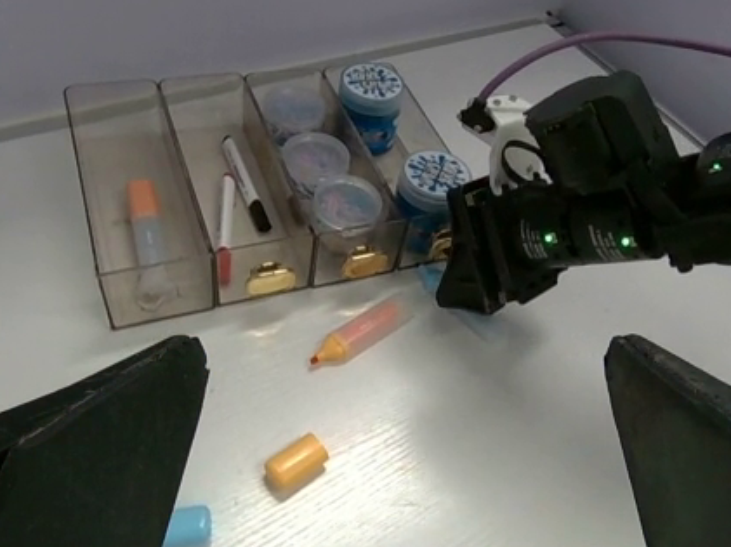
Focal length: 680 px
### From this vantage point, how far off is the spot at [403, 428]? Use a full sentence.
The range from the camera to the spot at [403, 428] is 20.0 in.

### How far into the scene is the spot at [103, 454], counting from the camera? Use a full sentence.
In this image, the depth of the spot at [103, 454] is roughly 4.4 in.

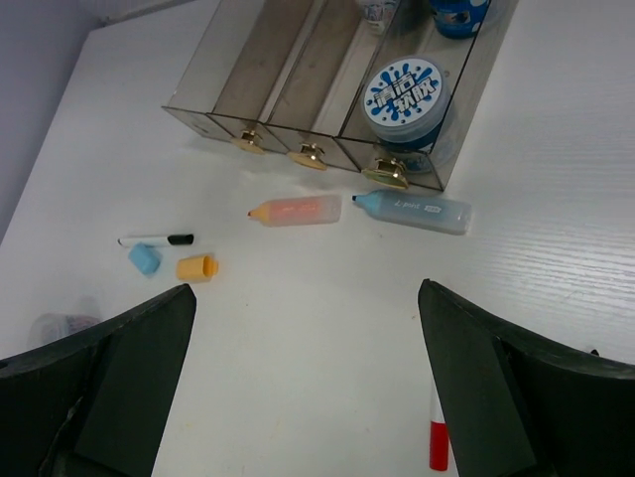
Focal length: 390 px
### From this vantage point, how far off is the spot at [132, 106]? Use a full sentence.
The range from the camera to the spot at [132, 106] is 23.2 in.

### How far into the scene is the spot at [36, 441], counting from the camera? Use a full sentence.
In this image, the depth of the spot at [36, 441] is roughly 2.6 in.

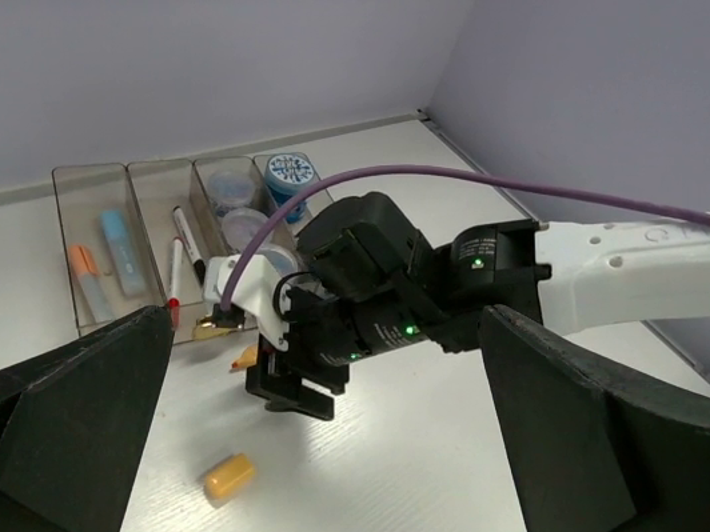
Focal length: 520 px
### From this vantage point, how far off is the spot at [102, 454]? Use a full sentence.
The range from the camera to the spot at [102, 454] is 4.3 in.

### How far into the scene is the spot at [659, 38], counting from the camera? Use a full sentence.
In this image, the depth of the spot at [659, 38] is roughly 27.5 in.

